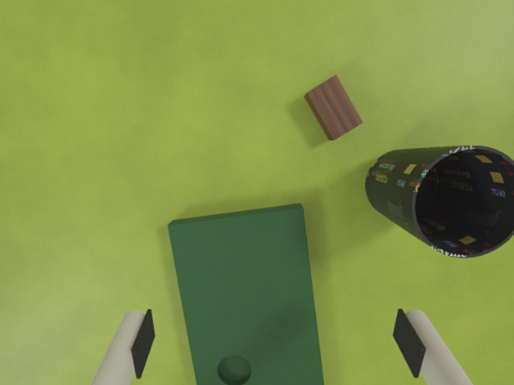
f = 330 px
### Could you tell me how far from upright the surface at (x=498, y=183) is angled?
2 degrees.

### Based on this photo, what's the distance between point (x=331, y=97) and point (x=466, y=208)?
3.5 in.

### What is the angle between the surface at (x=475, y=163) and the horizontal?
88 degrees.

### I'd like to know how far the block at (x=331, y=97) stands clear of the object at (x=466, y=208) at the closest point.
0.9 in.

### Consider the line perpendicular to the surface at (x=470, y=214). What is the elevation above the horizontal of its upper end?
2 degrees.

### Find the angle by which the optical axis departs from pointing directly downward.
8 degrees.

